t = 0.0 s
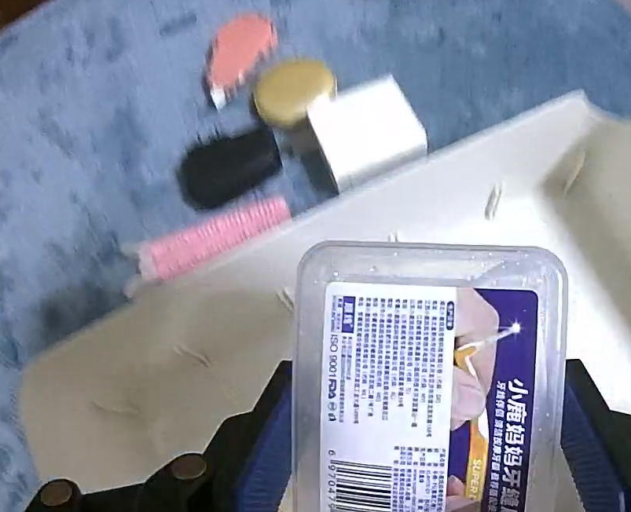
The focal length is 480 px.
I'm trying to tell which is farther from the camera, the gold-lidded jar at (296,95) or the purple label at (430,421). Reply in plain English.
The gold-lidded jar, by depth.
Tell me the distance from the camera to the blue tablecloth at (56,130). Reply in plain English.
It's roughly 33.5 cm from the lens.
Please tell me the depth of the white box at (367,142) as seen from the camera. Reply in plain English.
Somewhere near 25.2 cm.
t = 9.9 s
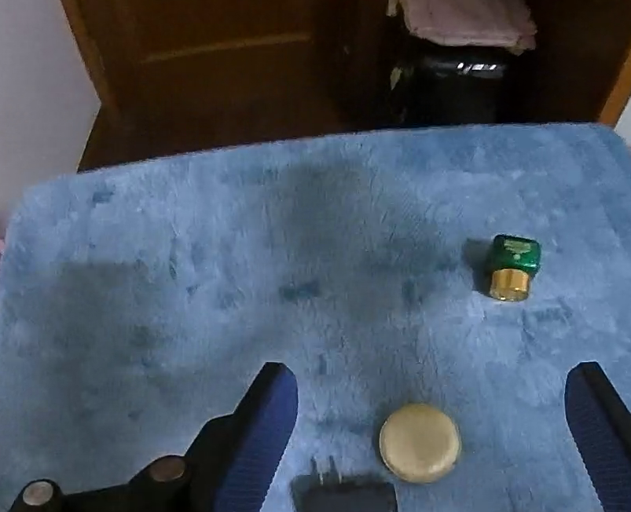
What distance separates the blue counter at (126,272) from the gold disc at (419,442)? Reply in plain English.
~27.0 cm
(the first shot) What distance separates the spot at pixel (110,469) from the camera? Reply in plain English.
The spot at pixel (110,469) sits about 20.7 cm away.
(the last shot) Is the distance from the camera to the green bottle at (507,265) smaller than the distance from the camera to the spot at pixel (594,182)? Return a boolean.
True
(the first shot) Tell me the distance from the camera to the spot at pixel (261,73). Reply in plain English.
That's 31.7 cm.
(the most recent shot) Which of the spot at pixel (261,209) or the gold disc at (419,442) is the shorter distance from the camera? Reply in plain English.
The gold disc at (419,442) is closest.
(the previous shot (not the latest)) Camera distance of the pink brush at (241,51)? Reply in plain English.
The pink brush at (241,51) sits about 31.1 cm away.
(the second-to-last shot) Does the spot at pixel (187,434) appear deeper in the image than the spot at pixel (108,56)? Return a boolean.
False
